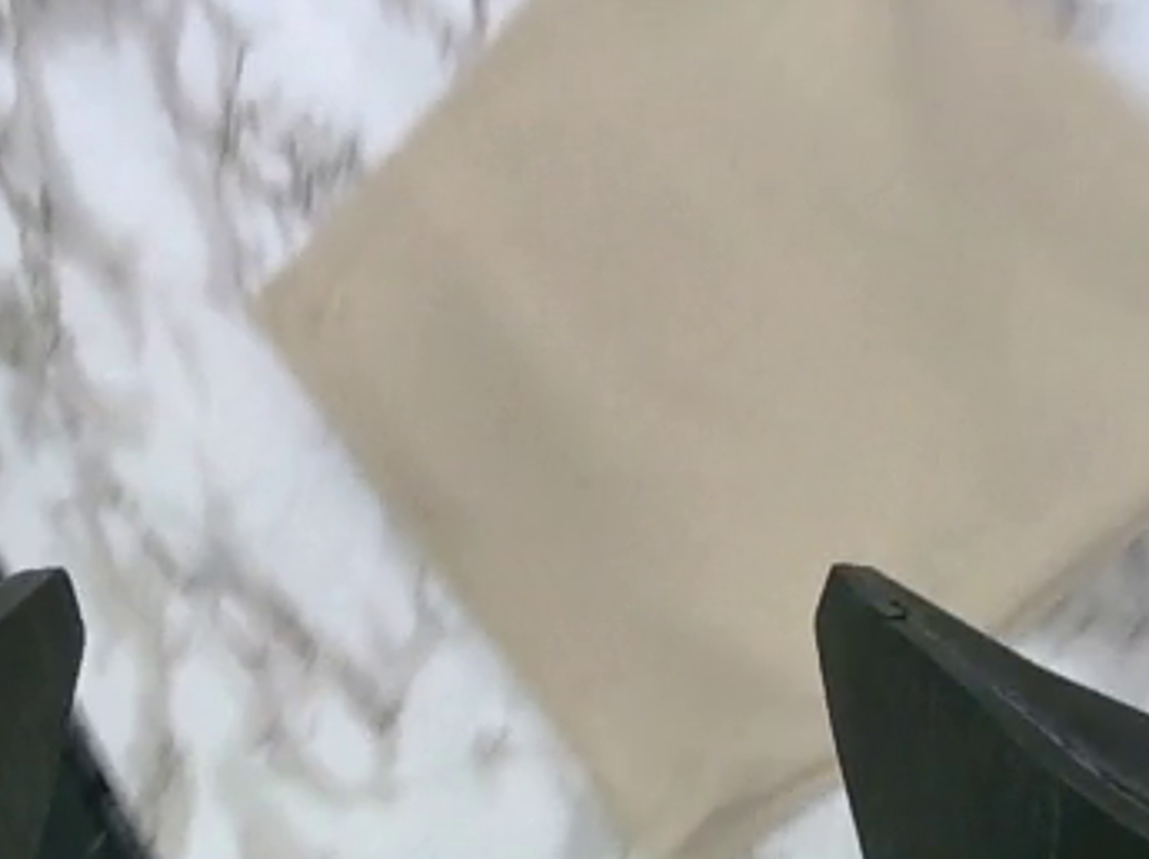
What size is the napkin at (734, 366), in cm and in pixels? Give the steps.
Actual size: about 24.4 cm
Opposite edges: (486, 628), (1055, 30)
Size in pixels = sqrt((1055 - 486)^2 + (628 - 30)^2) = 825 px
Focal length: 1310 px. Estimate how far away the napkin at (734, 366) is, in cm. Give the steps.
Depth = focal length * actual size / size in pixels = 1310 * 24.4 / 825 = 38.7 cm
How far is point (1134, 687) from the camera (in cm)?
34.0
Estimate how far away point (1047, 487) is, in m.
0.352
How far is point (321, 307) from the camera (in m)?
0.463
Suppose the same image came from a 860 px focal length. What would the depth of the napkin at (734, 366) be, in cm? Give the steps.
Depth = focal length * actual size / size in pixels = 860 * 24.4 / 825 = 25.4 cm
